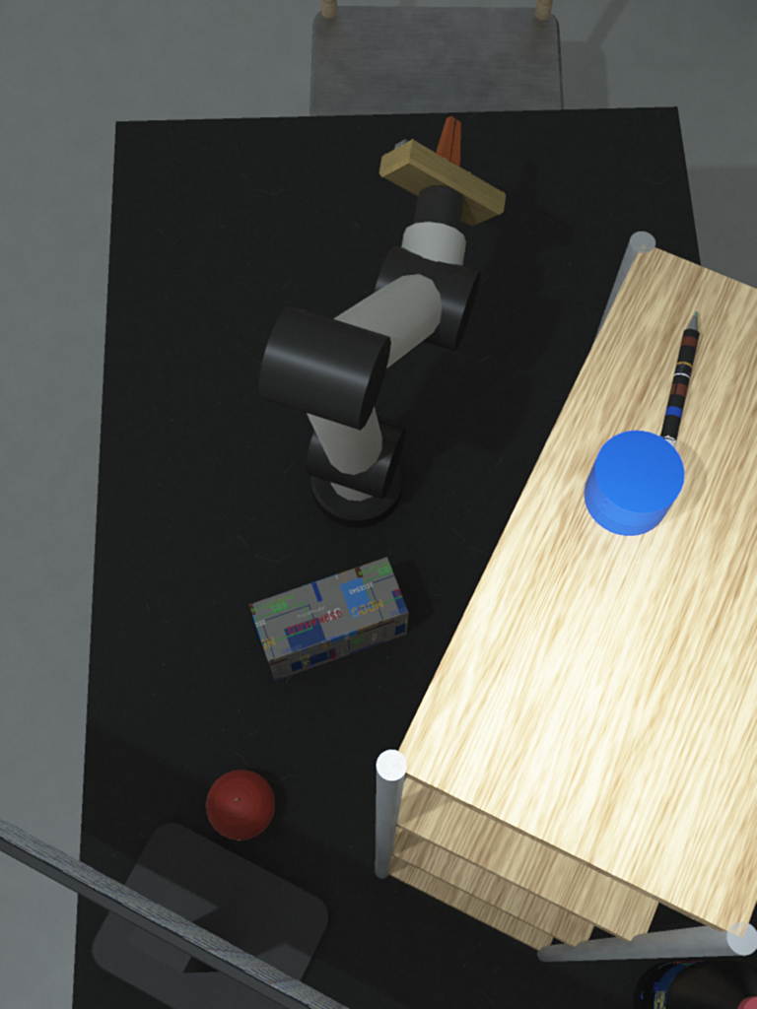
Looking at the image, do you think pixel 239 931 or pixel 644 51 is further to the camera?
pixel 644 51

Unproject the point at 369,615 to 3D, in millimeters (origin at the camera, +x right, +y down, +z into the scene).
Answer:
(-10, 122, 1353)

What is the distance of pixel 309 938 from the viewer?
1.32 m

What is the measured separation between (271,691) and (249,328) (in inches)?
18.76

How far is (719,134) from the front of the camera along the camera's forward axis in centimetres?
265.5

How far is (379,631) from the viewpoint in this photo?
1387 millimetres

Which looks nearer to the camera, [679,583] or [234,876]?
[679,583]

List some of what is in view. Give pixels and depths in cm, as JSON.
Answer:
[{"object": "cylinder", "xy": [633, 483], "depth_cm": 65.8}]

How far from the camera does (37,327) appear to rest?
97.76 inches

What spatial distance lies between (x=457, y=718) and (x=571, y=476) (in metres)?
0.15

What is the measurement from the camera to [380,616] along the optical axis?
135.3 cm

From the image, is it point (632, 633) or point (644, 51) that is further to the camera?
point (644, 51)

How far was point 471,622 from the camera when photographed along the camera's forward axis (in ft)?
2.20

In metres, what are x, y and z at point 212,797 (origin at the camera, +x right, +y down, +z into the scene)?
(-0.179, 0.316, 1.323)

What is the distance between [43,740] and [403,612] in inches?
42.73

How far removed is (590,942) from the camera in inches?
39.75

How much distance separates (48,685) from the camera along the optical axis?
2.23m

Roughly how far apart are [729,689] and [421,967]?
0.78 meters
